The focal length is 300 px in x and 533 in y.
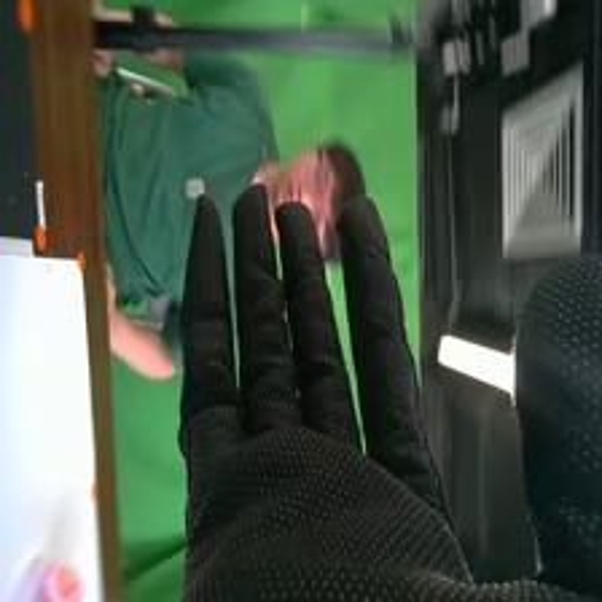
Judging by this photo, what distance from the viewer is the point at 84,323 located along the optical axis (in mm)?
344

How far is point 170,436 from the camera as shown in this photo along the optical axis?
130.0cm

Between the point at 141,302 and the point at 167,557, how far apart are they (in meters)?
0.813

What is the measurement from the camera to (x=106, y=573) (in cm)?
37.1

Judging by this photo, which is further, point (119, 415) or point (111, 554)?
point (119, 415)

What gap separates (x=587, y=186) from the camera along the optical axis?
1578 millimetres

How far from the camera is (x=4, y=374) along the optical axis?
9.14 inches

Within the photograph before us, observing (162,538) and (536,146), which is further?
(536,146)

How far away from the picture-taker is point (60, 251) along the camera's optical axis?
1.006 ft

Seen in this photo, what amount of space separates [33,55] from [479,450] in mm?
2885

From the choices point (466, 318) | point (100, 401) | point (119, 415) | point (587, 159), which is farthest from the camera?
point (466, 318)

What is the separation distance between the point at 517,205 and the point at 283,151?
1.535 m

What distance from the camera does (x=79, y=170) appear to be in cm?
34.6

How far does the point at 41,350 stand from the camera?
0.894 feet

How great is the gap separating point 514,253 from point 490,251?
285 mm

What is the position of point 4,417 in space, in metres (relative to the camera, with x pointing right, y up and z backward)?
(-0.229, -0.051, -0.231)

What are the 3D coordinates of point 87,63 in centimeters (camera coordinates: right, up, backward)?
(-26.7, 16.4, -37.1)

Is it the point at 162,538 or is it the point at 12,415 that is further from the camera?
the point at 162,538

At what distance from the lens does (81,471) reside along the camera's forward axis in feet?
1.069

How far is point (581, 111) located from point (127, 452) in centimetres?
236.8

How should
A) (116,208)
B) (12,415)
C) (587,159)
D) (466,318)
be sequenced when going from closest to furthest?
(12,415) < (116,208) < (587,159) < (466,318)

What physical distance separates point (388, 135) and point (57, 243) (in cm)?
138.5

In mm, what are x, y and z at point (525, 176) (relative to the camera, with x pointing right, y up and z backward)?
(1340, 419, -1820)
